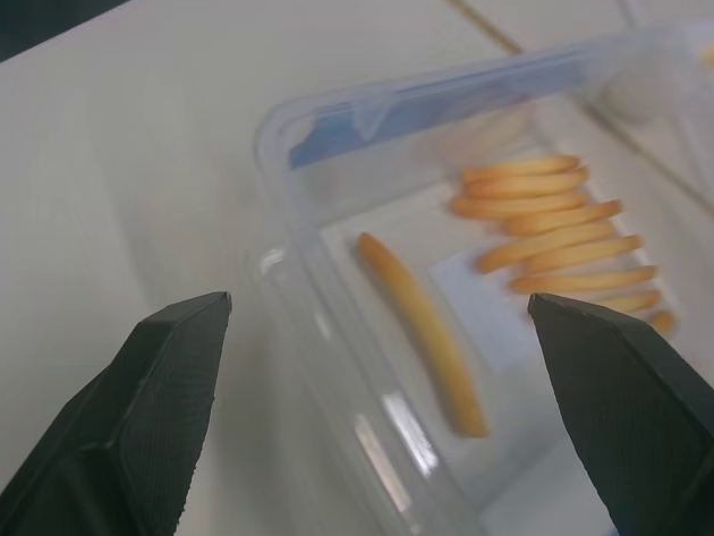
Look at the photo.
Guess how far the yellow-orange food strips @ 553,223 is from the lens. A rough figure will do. Maybe 20 centimeters.
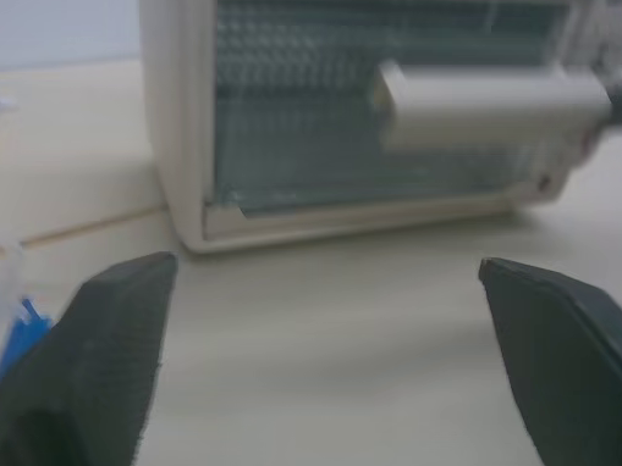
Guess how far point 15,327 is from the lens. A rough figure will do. Maybe 23 centimeters.
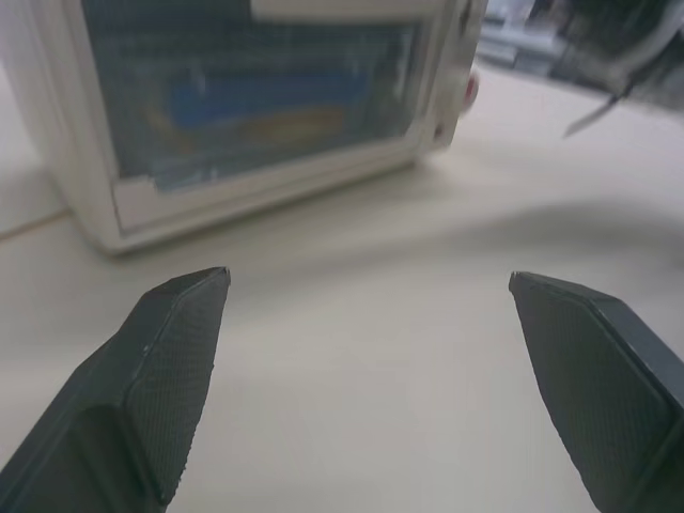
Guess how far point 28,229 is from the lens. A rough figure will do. Maybe 27 centimeters.
